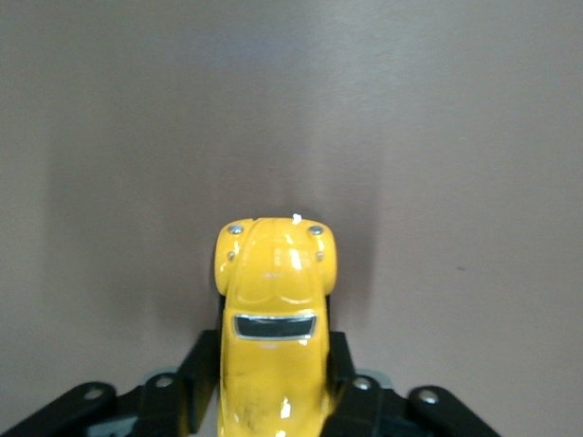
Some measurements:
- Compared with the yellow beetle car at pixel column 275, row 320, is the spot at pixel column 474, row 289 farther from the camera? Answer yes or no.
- yes
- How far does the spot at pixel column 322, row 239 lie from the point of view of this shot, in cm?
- about 14.0 cm
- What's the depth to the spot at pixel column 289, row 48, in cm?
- about 15.3 cm
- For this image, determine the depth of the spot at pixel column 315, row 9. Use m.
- about 0.152 m
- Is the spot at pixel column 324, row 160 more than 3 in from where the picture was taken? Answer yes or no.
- yes
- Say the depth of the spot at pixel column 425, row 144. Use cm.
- about 15.7 cm
